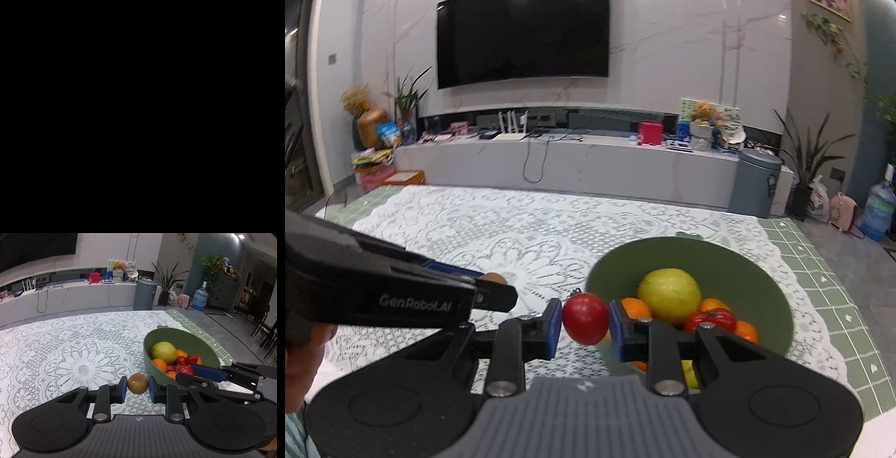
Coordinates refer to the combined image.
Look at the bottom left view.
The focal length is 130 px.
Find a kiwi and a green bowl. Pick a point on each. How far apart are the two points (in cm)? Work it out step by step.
Kiwi: at (137, 383), depth: about 14.1 cm
Green bowl: at (182, 337), depth: about 36.1 cm
Gap across the image: about 14.6 cm
Depth gap = 36.1 - 14.1 = 22.0 cm
Straight-line distance = sqrt(gap across the image^2 + depth gap^2) = sqrt(14.6^2 + 22.0^2) = 26.4 cm
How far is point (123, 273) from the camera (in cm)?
155.8
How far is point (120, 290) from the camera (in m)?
1.505
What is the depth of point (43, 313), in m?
1.188
